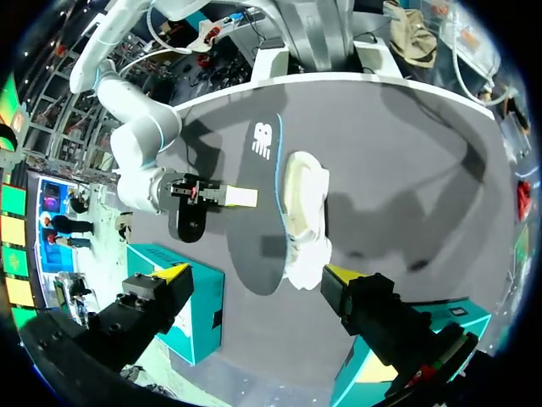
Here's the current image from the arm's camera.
- the point at 147,126 camera range: 29.0 cm.
- real distance the point at 367,178 to the point at 256,255: 31.6 cm.
- farther object (the point at 271,203 | the point at 155,212): The point at 155,212.
- closest to lens, the point at 135,161 or the point at 378,162: The point at 135,161.
- camera-to-point at 367,178 distance: 37.0 cm.
- the point at 256,255 camera range: 23.1 cm.
- Euclidean the point at 155,212–the point at 271,203: 23.6 cm.
